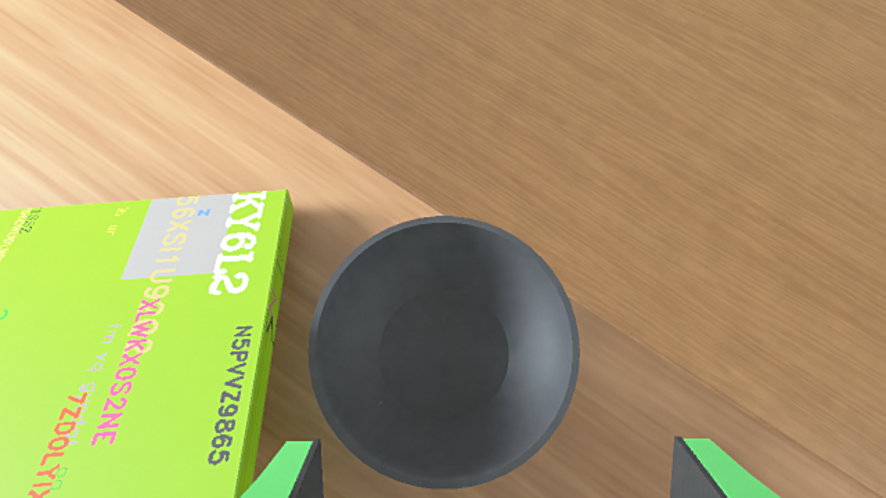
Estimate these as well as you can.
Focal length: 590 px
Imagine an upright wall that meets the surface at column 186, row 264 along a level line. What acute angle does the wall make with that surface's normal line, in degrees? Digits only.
27
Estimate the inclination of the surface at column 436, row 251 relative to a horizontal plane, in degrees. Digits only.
52
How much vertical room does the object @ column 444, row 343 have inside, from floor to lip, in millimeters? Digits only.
25
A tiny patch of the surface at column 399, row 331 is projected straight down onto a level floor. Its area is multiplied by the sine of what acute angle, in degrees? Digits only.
90
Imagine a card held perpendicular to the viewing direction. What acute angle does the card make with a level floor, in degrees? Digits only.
16
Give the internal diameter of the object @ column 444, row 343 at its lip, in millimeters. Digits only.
79
